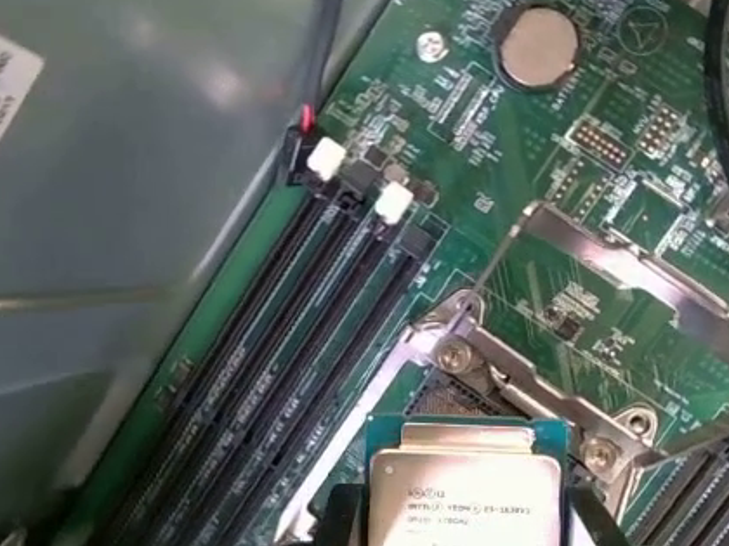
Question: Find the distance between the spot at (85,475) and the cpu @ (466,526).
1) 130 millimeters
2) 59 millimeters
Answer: 1

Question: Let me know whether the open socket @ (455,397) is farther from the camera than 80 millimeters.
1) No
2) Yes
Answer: 2

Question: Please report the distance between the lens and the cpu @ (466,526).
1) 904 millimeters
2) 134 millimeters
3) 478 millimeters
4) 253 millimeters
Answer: 2

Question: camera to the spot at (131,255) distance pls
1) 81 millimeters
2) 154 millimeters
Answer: 2

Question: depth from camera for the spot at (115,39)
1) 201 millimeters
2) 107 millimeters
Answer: 2

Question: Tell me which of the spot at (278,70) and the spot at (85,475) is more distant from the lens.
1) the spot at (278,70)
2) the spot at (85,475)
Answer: 2

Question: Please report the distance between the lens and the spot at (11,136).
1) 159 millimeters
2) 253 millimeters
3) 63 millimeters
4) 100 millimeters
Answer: 4

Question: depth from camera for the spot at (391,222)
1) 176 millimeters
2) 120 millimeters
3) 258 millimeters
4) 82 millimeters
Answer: 1

